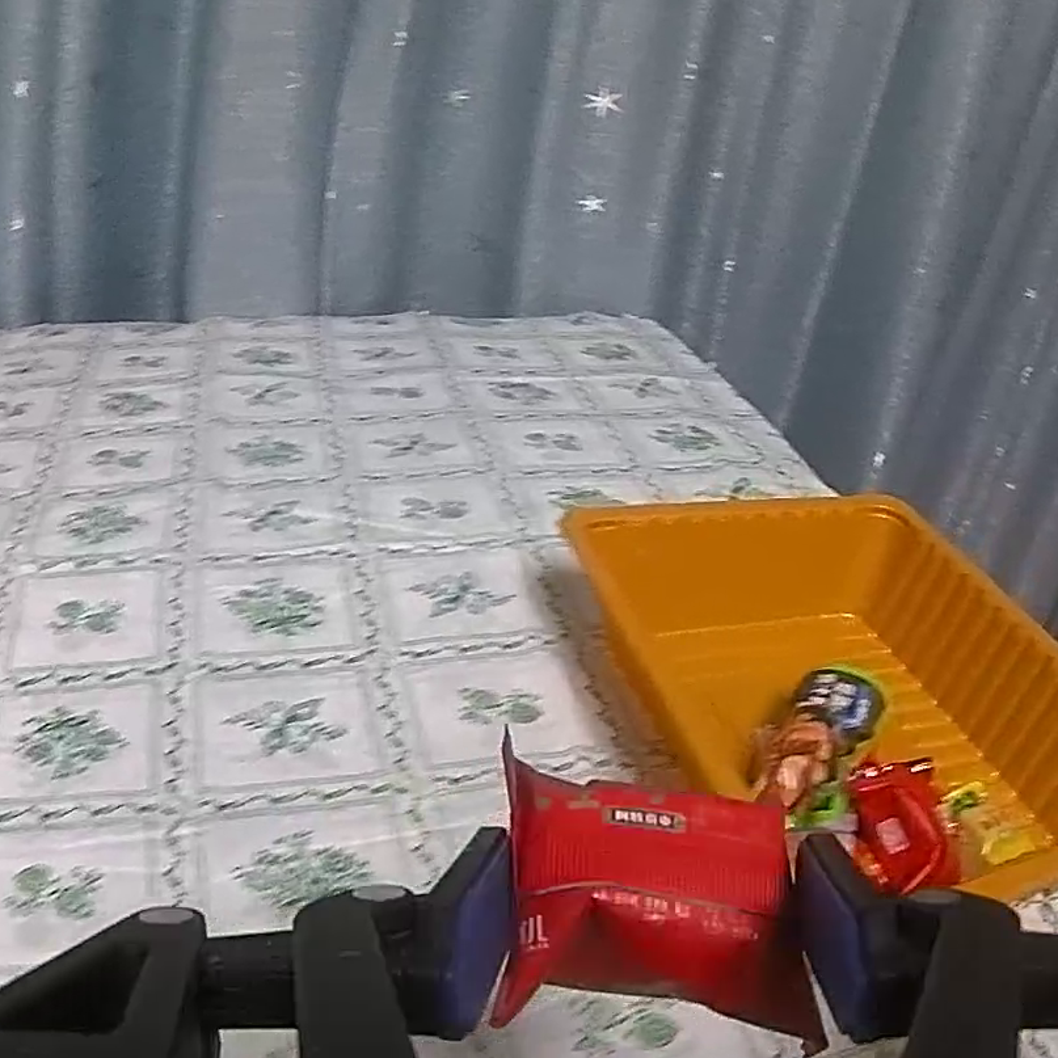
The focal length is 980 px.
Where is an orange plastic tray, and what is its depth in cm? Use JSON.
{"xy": [725, 598], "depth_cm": 53.1}
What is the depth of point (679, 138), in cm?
86.4
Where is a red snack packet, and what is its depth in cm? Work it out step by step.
Location: (893, 800)
Edges: (859, 836), (942, 815)
Size in the image = √((942 - 859)² + (836 - 815)²) = 86 px
True size ≈ 3.5 cm
Depth = focal length · true size / size in the image = 980 · 3.5 / 86 = 39.9 cm
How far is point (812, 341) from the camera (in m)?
1.132
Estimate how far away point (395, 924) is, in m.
0.104
